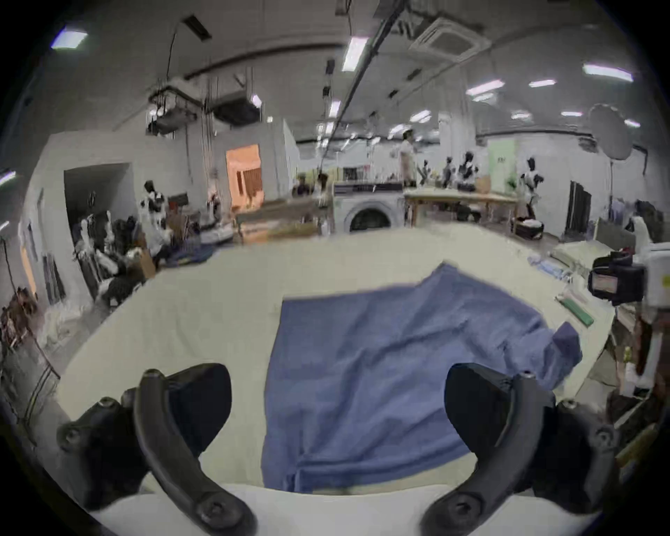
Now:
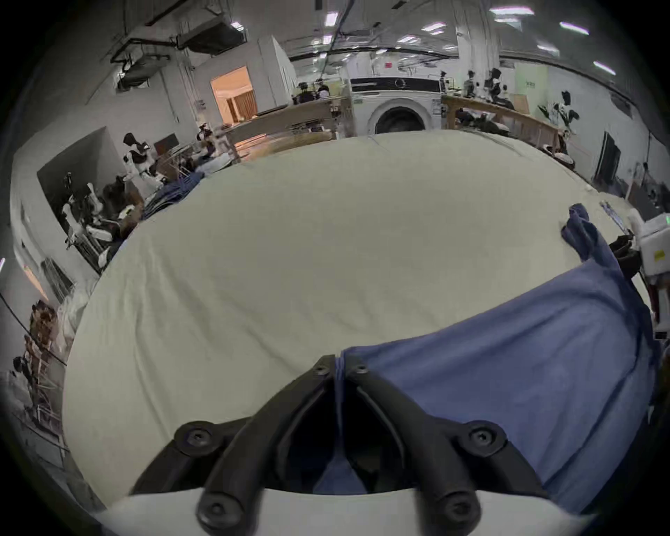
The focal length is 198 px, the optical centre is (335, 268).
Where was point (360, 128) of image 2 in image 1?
[338, 224]
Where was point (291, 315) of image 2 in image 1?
[267, 327]
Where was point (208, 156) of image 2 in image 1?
[214, 225]
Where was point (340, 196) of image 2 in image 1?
[302, 280]
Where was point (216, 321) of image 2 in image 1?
[231, 328]
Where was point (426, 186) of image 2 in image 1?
[353, 275]
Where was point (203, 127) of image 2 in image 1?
[214, 197]
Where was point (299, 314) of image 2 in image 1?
[270, 327]
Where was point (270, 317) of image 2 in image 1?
[257, 327]
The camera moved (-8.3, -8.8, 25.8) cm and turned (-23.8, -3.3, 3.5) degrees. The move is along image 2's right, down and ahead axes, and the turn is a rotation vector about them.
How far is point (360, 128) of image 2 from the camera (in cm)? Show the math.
Same point in image 1: (338, 224)
Lens distortion: too large to triangulate
Depth ≈ 99.2 cm
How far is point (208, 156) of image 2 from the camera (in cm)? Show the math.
Same point in image 1: (214, 225)
Lens distortion: too large to triangulate
Depth ≈ 259.4 cm
